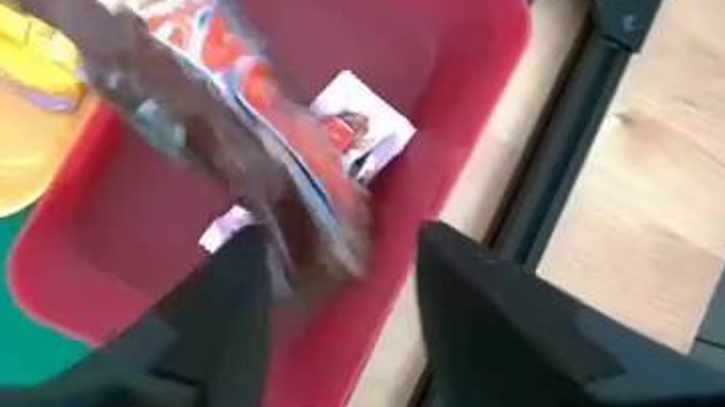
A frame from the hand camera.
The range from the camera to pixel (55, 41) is 0.238 meters.
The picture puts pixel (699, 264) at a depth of 0.363 meters.
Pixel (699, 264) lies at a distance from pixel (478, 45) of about 0.179 meters.
